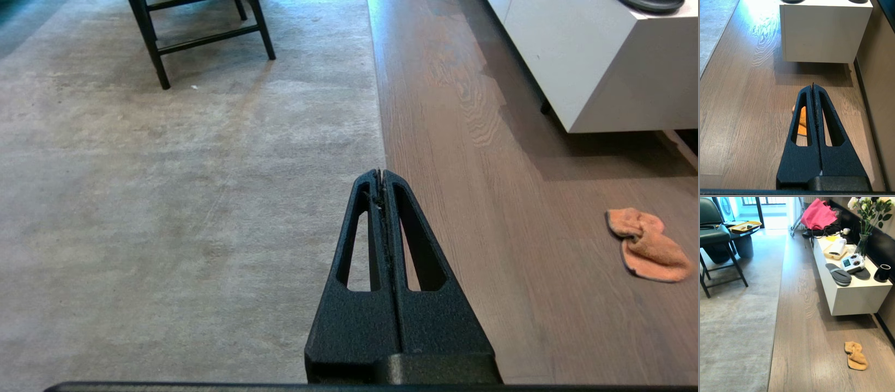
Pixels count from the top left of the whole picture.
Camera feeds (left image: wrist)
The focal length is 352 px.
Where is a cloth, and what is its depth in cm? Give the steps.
Location: (646, 246)
Edge pixels: (622, 209), (669, 283)
Span in pixels = sqrt((669 - 622)^2 + (283 - 209)^2) = 88 px
Physical span: about 19.6 cm
Depth = focal length * physical span / span in pixels = 352 * 19.6 / 88 = 78.4 cm
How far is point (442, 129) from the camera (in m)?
1.09
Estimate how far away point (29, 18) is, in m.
1.62
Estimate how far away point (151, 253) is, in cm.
85.0
